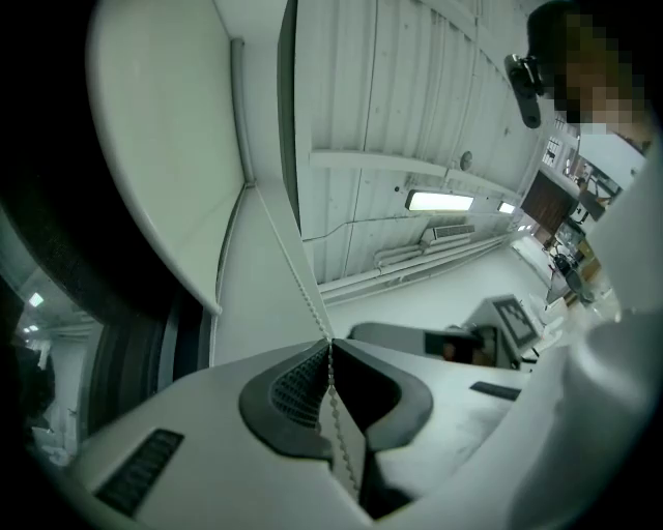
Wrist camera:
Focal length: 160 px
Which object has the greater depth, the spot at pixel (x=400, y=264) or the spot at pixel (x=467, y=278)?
The spot at pixel (x=467, y=278) is more distant.
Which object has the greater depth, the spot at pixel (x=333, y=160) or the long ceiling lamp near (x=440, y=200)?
The long ceiling lamp near (x=440, y=200) is more distant.
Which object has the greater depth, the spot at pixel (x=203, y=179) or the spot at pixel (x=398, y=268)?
The spot at pixel (x=398, y=268) is more distant.
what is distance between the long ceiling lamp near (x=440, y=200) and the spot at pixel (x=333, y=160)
Looks like 4.3 ft.
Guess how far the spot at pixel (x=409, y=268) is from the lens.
Close to 6.9 ft.
